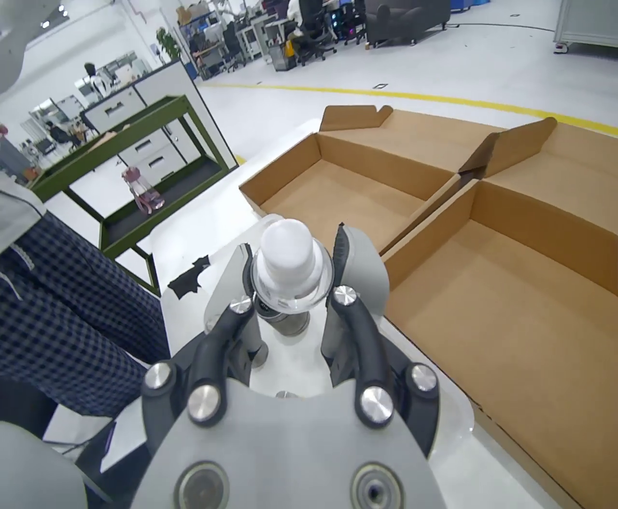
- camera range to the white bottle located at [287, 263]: 0.085 meters
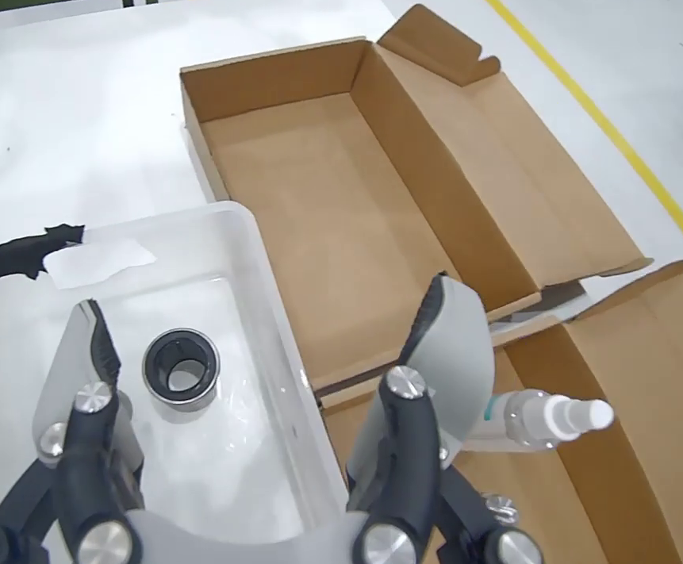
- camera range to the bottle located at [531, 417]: 0.247 meters
